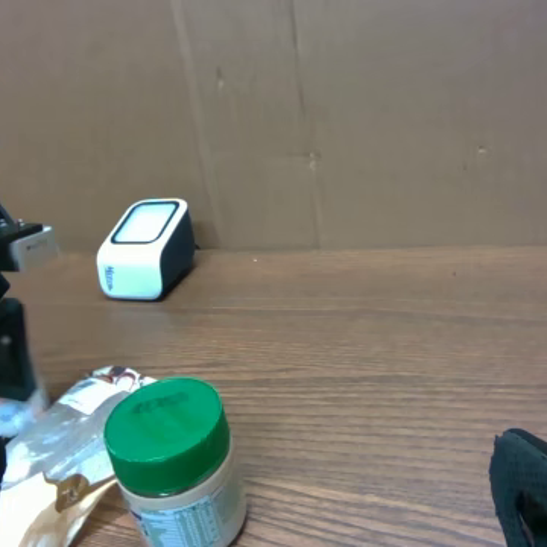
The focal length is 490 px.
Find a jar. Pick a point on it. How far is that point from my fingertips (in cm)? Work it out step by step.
Where the fingertips would meet: at (255, 452), depth ≈ 9.5 cm
Jar: at (167, 433), depth ≈ 25.5 cm
Ahead = object depth − fingertip depth = 25.5 − 9.5 = 16.0 cm
Right of the fingertips ≈ -4.6 cm
Down from the fingertips ≈ 4.9 cm
Distance = √(ahead² + right² + down²) = √(16.0² + (-4.6)² + 4.9²) = 17.4 cm
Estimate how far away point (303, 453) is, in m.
0.337
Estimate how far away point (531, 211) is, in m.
0.548
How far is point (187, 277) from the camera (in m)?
0.633
